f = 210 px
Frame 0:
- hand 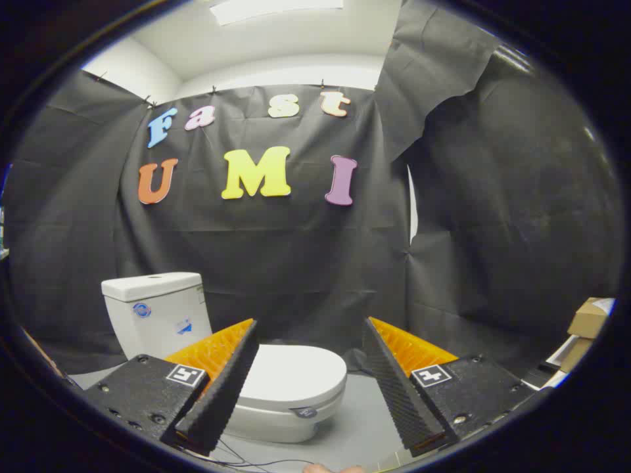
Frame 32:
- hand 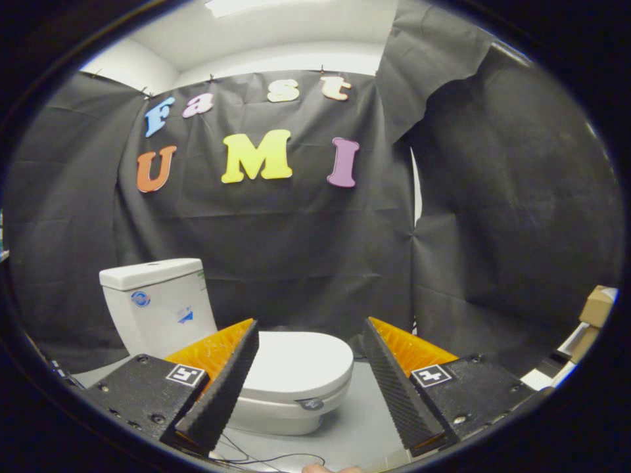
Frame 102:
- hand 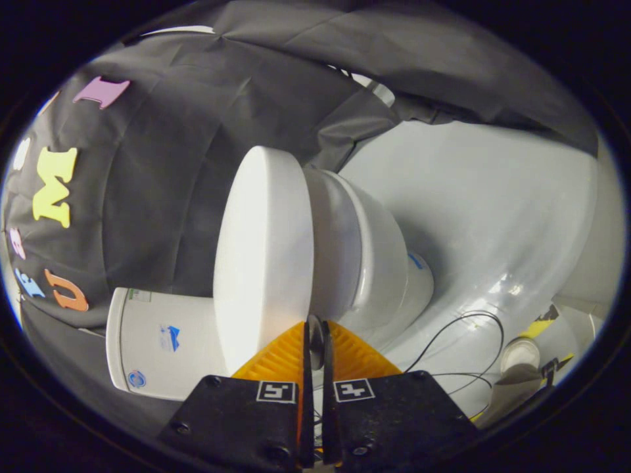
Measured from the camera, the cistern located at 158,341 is 319 millimeters away.
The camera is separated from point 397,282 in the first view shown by 1069 millimeters.
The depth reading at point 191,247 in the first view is 1091 millimeters.
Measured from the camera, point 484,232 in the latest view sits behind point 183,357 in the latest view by 54 millimeters.
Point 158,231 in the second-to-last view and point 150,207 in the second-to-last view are 187 millimeters apart.
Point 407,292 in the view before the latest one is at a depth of 1032 millimeters.
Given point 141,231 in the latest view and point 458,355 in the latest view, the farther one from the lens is point 141,231 in the latest view.
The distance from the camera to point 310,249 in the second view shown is 1162 millimeters.
